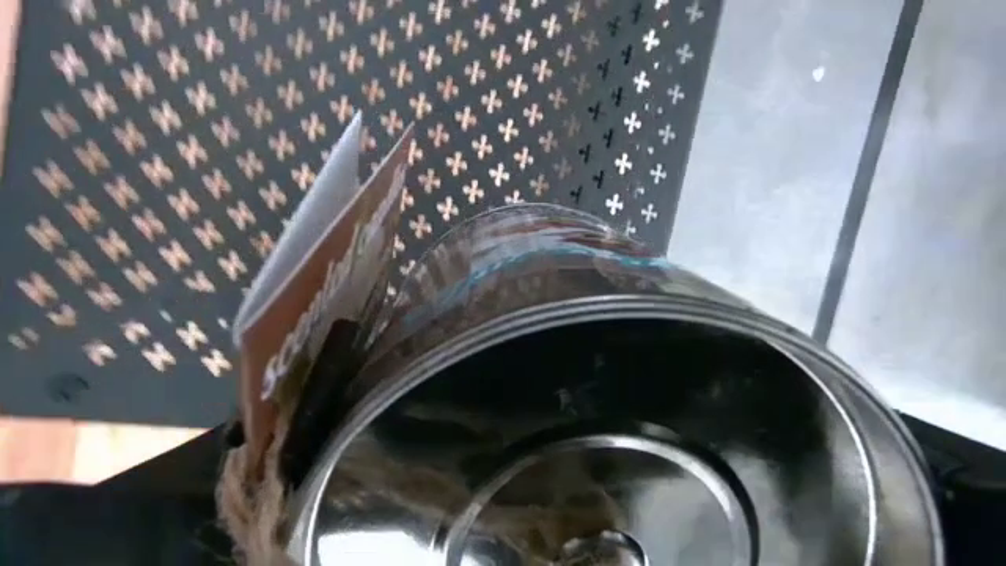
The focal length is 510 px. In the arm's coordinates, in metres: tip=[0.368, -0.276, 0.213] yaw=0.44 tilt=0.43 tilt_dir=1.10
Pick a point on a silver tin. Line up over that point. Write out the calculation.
Silver tin: at (631, 425)
Where the gripper would land: (561, 370)
Gap right in the picture ≈ -0.003 m
Gap up in the picture ≈ 0.000 m
Picture right, in the arm's axes = (cos(yaw), sin(yaw)) = (cos(0.44), sin(0.44)) = (0.905, 0.426)
Picture up, in the arm's axes = (-sin(yaw), cos(yaw)) = (-0.426, 0.905)
Move = gap right * picture right + gap up * picture up = -0.003 * (0.905, 0.426) + 0.000 * (-0.426, 0.905) = (-0.003, -0.001) m
Goal = tip + move = (0.368, -0.276) + (-0.003, -0.001) = (0.365, -0.277) m
Length of the move = sqrt((-0.003)^2 + (-0.001)^2) = 0.003 m
Lined up before moving (within 0.02 m)? 0.003 < 0.02, so yes
